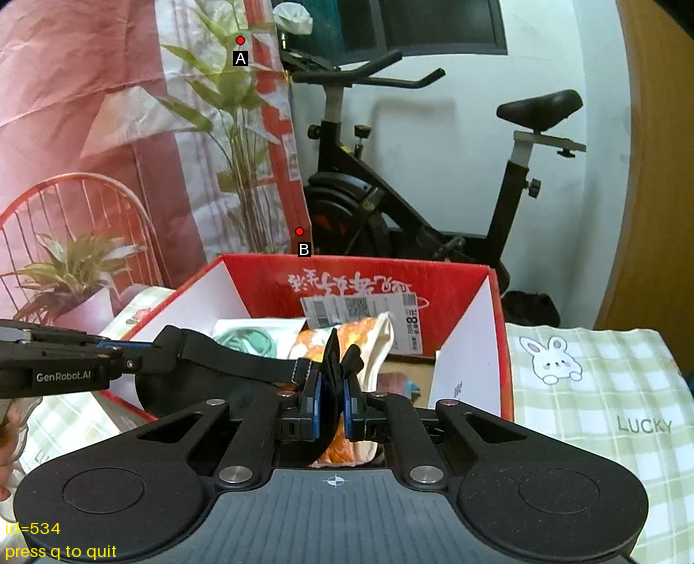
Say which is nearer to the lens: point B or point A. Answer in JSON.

{"result": "point A"}

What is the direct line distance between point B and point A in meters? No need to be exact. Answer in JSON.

{"result_m": 0.63}

